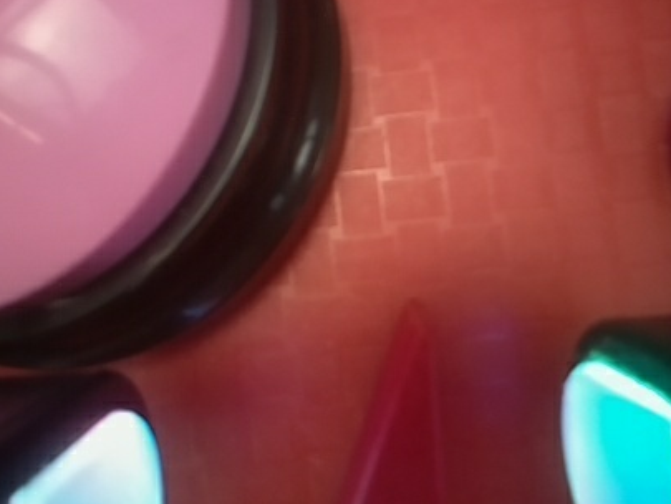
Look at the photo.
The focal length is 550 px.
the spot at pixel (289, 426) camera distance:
85 mm.
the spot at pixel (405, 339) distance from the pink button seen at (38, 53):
59 mm.
